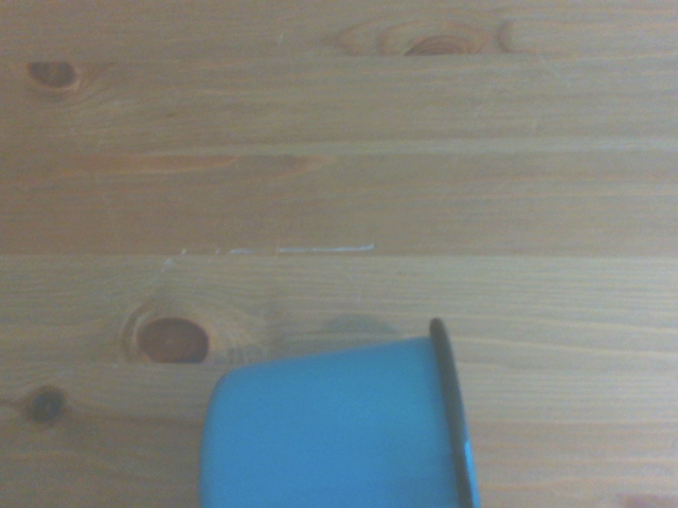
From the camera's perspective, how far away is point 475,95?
11.57 inches

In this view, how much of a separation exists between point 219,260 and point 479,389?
0.410ft

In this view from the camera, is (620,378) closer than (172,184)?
Yes

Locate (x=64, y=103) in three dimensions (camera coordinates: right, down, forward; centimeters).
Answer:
(-12.9, -7.5, 30.7)

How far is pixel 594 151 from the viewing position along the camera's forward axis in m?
0.285

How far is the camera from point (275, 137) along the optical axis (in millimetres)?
296

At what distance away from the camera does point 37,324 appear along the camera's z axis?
11.22 inches

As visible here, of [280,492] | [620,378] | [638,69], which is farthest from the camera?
[638,69]

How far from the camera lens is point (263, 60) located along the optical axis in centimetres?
30.4

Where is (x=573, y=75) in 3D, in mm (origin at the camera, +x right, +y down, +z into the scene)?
(107, -84, 293)

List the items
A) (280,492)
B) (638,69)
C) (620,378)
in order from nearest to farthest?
1. (280,492)
2. (620,378)
3. (638,69)

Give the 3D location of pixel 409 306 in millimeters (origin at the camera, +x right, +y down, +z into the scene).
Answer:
(32, 19, 276)

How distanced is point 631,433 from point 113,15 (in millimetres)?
300

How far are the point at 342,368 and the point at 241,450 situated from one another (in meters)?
0.040

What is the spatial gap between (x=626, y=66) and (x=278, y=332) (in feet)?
0.647

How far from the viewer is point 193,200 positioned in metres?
0.292

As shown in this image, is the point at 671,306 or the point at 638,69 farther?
the point at 638,69

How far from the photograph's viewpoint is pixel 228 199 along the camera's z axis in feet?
0.956

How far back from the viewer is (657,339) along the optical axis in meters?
0.267

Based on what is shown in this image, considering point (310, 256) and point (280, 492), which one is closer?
point (280, 492)

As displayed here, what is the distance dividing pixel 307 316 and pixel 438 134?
0.333 feet

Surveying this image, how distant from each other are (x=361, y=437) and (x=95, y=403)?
0.142m

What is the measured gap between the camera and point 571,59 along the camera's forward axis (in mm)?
294
